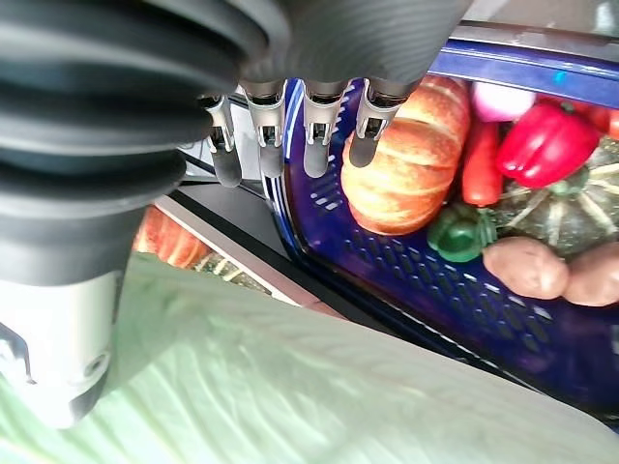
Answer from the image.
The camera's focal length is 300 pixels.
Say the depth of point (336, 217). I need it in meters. around 0.486 meters
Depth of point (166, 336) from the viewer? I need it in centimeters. around 10.7 centimeters
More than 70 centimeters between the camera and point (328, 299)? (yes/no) no
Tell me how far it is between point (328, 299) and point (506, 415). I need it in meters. around 0.300 meters
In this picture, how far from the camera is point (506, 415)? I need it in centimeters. around 10.7 centimeters
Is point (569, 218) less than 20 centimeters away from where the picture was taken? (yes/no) no
